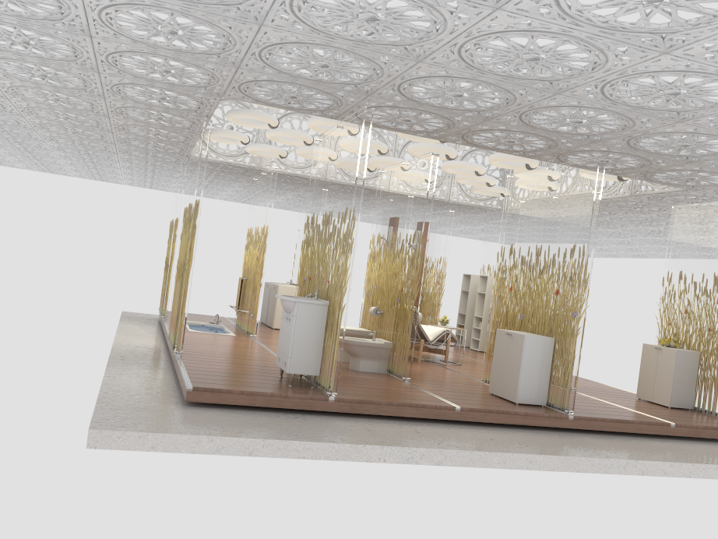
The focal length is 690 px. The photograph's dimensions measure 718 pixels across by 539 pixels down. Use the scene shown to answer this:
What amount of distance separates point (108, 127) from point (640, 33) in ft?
25.6

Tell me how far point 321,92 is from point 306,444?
334 cm

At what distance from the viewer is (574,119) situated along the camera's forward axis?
21.1 ft

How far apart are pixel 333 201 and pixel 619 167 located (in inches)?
146

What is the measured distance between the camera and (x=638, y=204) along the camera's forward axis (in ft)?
35.5

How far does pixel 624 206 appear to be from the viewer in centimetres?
1123

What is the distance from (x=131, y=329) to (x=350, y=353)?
4.34 meters

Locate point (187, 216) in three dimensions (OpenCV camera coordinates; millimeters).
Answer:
(-2069, -642, 8292)

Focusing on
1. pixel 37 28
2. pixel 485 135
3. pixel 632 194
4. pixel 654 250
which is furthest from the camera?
pixel 654 250

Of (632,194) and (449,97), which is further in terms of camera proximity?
(632,194)

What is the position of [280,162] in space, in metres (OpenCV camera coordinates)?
(-1.41, -1.92, 12.40)

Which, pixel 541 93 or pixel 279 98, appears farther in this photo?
pixel 279 98

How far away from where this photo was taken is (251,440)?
4.95m

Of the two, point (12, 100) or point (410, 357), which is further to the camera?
point (12, 100)

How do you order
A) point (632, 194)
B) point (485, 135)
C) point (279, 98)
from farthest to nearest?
point (632, 194) → point (485, 135) → point (279, 98)

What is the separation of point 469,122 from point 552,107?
3.56ft

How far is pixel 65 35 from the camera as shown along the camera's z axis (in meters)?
5.84

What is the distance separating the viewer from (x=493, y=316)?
8.55 metres

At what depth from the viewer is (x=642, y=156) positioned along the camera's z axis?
7550mm

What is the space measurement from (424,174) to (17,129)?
7229 mm

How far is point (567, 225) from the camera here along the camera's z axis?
732cm

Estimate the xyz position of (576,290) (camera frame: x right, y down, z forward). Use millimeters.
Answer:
(2200, 217, 7023)

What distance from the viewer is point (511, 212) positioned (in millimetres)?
8466
